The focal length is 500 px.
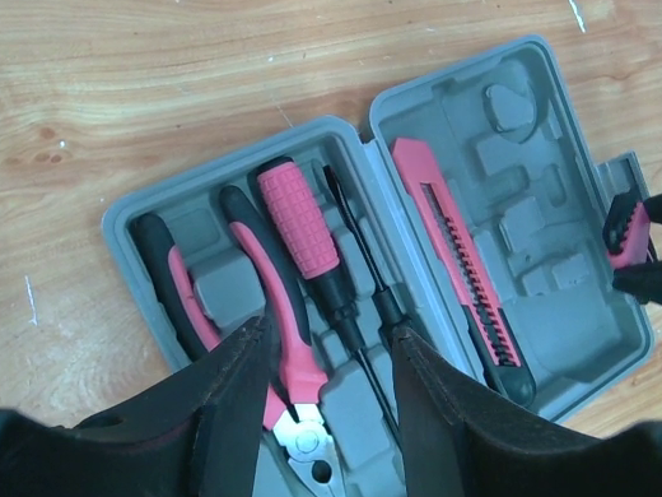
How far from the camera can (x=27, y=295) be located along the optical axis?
0.212m

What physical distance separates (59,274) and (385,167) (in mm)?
157

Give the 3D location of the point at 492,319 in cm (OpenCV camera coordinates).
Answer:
(8.6, 3.8, 26.3)

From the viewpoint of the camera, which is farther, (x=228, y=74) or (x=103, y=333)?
(x=228, y=74)

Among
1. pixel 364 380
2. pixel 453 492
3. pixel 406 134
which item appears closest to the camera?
pixel 453 492

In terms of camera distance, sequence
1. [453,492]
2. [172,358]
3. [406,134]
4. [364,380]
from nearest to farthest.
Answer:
[453,492]
[172,358]
[364,380]
[406,134]

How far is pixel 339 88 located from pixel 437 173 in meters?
0.067

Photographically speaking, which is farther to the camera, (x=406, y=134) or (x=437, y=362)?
(x=406, y=134)

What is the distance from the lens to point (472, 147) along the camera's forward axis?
272 millimetres

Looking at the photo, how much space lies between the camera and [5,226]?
0.690ft

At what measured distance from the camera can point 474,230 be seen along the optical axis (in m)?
0.270

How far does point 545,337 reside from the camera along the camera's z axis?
290mm

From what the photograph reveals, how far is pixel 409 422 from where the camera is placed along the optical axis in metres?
0.110

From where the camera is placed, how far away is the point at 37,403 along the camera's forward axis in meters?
0.211

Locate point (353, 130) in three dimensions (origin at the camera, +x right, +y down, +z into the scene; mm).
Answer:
(11, -56, 240)

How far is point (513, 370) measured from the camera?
0.263m

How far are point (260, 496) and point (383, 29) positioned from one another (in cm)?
24.2

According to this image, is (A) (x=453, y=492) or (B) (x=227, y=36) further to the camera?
(B) (x=227, y=36)

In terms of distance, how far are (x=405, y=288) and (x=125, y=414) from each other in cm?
18.3

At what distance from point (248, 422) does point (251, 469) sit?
1.4 centimetres

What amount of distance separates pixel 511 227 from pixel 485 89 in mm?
78

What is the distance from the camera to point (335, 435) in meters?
0.233

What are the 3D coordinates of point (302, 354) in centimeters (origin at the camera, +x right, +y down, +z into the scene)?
(-1.3, 4.9, 22.5)
